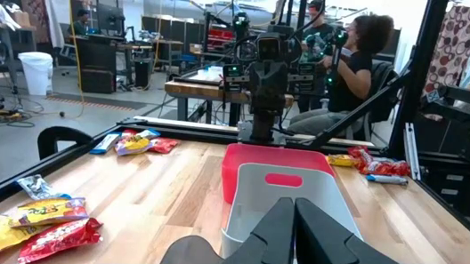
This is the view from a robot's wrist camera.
### Which thirds line would the crinkled red packet at (x=75, y=234) have to cross the centre of the frame to reach: right or left?
Right.

### Could a small leftward step, from the camera's view, help line the gripper up with the crinkled red packet at (x=75, y=234)?
Yes.

### Placing a thin print of this photo face down on a lightbox and looking down through the paper, which side would the yellow packet at (x=57, y=210) appear on: left or right?
Right.

### Could the gripper sweep through the whole left half of the photo and hit the yellow packet at (x=57, y=210)?
Yes.

